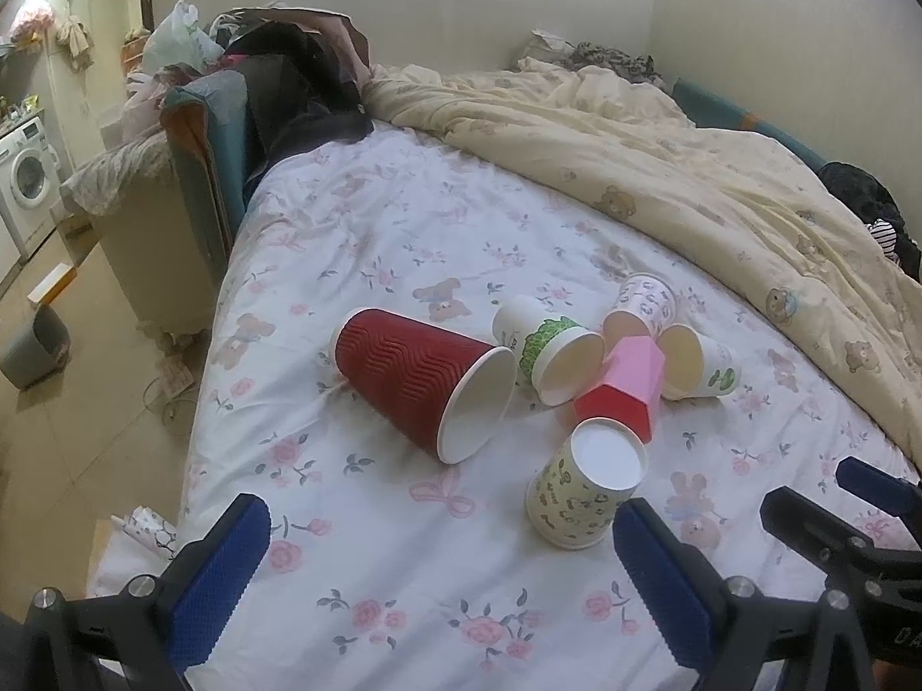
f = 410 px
Q: If the robot picked up the pink-print cup at pixel (644, 309) and carried it over to the patterned cup at pixel (575, 497), would it move up or down in the image?
1: down
2: up
A: 1
Q: Which way should someone move the pink-print cup at pixel (644, 309) so it appears centred left-to-right in the photo, with the camera unchanged?
1: left
2: right
A: 1
Q: Is the red cup at pixel (443, 387) found to the left or right of the pink-print cup at pixel (644, 309) in this wrist-cam image?
1: left
2: right
A: 1
